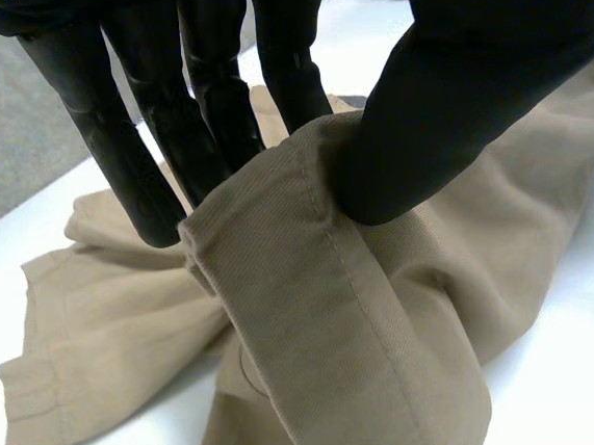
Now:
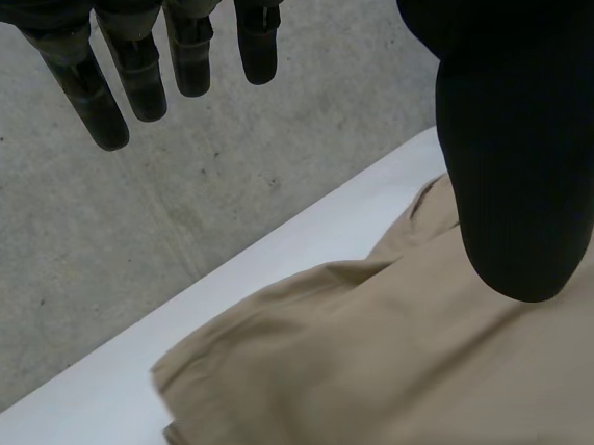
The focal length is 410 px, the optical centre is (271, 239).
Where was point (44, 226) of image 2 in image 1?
out of view
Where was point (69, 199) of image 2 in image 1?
out of view
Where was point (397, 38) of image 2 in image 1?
out of view
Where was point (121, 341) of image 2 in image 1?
[63, 183]
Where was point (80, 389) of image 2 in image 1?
[34, 221]
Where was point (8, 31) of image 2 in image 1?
out of view
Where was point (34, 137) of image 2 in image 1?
out of view
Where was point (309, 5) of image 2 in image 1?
out of view
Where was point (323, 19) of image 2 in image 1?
out of view
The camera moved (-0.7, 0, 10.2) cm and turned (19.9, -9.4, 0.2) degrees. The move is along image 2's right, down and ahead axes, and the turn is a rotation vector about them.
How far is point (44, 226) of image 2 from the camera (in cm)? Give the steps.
Same point in image 1: out of view, so can't triangulate
Estimated depth ≈ 57.1 cm
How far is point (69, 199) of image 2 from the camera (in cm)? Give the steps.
Same point in image 1: out of view, so can't triangulate
Estimated depth ≈ 58.7 cm
